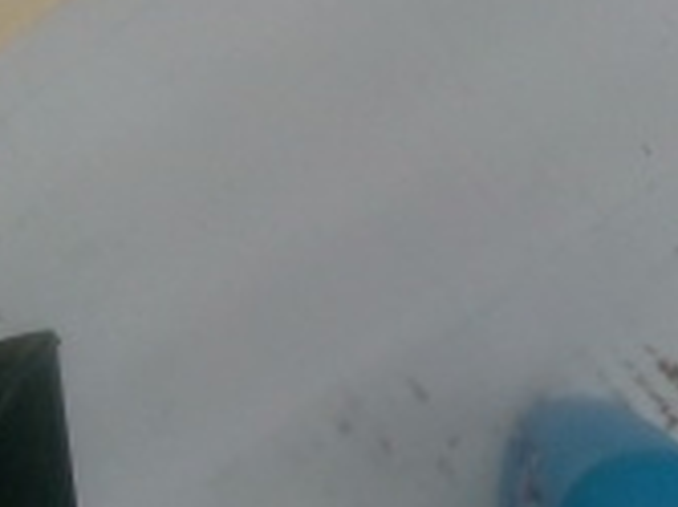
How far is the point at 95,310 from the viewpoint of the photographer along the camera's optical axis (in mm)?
352

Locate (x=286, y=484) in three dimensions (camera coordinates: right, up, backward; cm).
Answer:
(-2.0, -8.9, -33.4)

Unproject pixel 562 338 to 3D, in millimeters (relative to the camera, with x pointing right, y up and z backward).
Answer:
(84, -32, -328)

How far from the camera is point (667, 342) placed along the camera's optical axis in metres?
0.323

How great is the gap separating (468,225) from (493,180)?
19mm

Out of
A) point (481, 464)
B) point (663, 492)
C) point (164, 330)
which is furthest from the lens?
point (164, 330)

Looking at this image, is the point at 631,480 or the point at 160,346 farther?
the point at 160,346

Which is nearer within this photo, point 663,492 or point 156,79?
point 663,492

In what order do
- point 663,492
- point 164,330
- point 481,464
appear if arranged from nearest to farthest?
point 663,492, point 481,464, point 164,330

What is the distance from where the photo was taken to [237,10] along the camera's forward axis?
0.360 metres

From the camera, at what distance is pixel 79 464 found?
345 mm

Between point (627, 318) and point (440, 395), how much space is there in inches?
2.97

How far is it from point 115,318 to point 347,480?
112 millimetres

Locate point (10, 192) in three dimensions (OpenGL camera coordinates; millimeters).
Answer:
(-134, 24, -363)

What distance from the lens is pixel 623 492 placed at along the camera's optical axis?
0.557ft

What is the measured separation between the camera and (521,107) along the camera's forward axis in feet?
1.118

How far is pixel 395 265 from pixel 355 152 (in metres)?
0.047

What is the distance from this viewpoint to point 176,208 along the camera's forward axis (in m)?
0.353

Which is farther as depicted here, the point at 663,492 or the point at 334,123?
the point at 334,123

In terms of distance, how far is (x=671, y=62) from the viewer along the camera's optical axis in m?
0.335

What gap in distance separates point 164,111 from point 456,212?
4.88 inches

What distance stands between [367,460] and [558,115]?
151 mm

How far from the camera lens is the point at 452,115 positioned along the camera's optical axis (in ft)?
1.128
